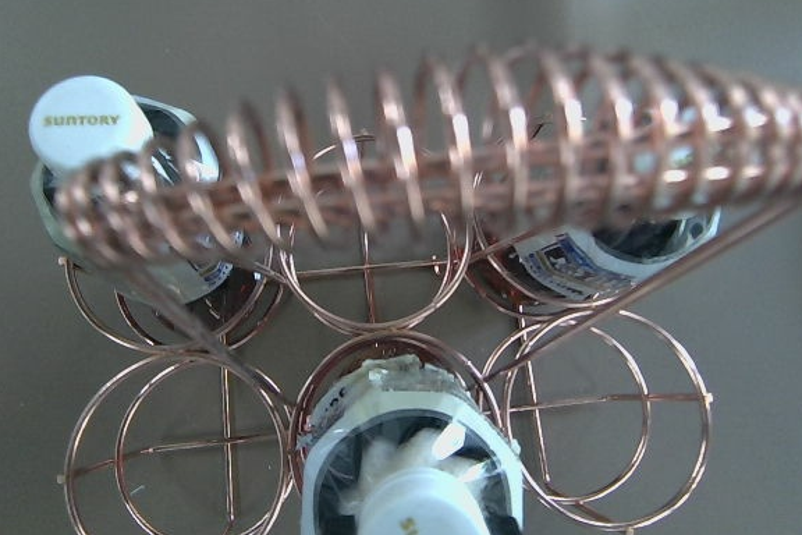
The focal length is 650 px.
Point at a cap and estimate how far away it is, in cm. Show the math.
Location: (88, 119)
Opposite edges: (30, 138), (137, 103)
Size in the image = √((137 − 30)² + (138 − 103)²) = 113 px
True size ≈ 3.0 cm
Distance = focal length × true size / size in the image = 650 × 3.0 / 113 = 17.3 cm
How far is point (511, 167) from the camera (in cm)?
8.3
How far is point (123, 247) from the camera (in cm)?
7.8
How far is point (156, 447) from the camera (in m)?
0.360
